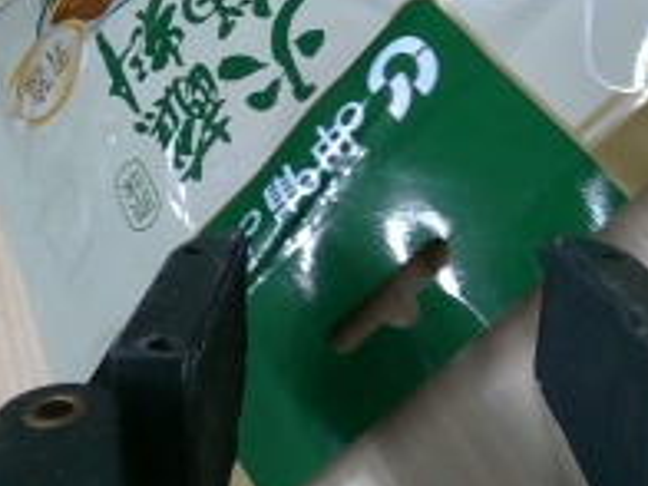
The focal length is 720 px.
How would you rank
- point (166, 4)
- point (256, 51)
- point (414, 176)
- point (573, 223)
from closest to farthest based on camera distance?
1. point (573, 223)
2. point (414, 176)
3. point (256, 51)
4. point (166, 4)

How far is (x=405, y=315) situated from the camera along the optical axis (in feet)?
0.327

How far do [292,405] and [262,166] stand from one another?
1.84 inches

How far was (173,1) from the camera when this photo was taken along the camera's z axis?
168 mm

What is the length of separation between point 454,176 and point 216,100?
67 millimetres

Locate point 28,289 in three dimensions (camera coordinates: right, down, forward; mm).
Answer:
(-67, 10, 163)

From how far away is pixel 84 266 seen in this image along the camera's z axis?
0.520 ft

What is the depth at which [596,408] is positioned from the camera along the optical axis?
0.078 meters

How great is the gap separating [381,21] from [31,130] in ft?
0.344

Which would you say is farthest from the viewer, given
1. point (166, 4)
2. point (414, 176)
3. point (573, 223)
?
point (166, 4)

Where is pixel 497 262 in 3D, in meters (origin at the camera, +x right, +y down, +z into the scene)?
(0.023, 0.003, 0.095)

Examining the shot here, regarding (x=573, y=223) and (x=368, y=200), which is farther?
(x=368, y=200)

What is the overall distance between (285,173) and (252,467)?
1.98 inches

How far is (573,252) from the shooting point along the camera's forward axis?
86 mm

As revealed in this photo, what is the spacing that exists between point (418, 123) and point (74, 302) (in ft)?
0.276

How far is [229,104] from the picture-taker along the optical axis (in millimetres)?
149

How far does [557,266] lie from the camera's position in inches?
3.45

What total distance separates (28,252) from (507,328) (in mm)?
117

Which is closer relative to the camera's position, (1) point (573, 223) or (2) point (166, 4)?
(1) point (573, 223)

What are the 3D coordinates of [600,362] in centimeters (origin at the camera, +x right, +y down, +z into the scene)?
(3.0, 1.3, 7.7)

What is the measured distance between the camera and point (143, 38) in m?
0.170

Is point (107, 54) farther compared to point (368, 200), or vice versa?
point (107, 54)

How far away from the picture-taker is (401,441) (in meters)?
0.115
